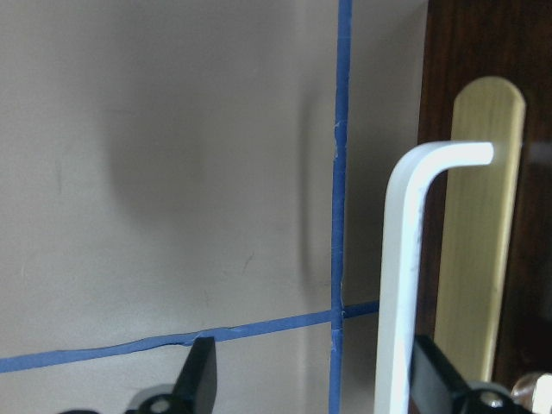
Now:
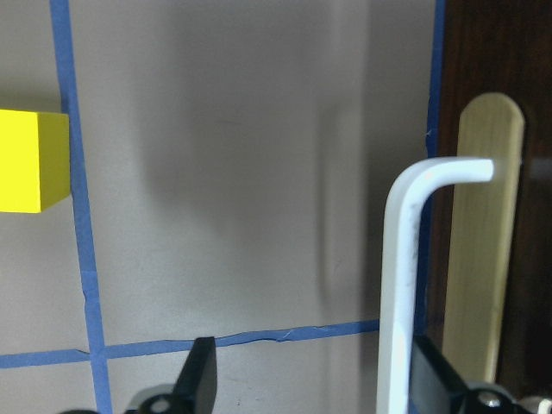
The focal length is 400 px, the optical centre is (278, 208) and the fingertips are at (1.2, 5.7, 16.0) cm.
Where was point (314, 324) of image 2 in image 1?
[225, 325]
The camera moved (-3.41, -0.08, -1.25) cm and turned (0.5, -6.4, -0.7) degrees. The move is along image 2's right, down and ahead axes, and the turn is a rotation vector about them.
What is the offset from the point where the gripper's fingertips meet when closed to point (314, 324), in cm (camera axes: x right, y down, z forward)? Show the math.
Same point in image 1: (225, 325)
Lens distortion: small
Corrected for the turn = (225, 325) rotated by (-0.5, 6.4, 0.7) degrees = (268, 327)
Parallax in x = 268 - 314 = -46 px
Pixels from centre = 268 - 278 = -10 px
Depth = (focal length · move right - pixels from centre · move ahead) / parallax = (400 · (-3.41) - (-10) · (-1.25)) / (-46) = (-1364 - 12.5) / (-46) = -1376.5 / (-46) = 29.9 cm
Right of the camera = (x - centre x) · depth / focal length = (314 - 278) · 29.9 / 400 = 2.7 cm
Down from the camera = (y - centre y) · depth / focal length = (324 - 208) · 29.9 / 400 = 8.7 cm
Offset = (right, down, depth) - fingertips = (2.7, 8.7, 29.9) - (1.2, 5.7, 16.0) = (1.5, 3.0, 13.9) cm
Between the fingers? no
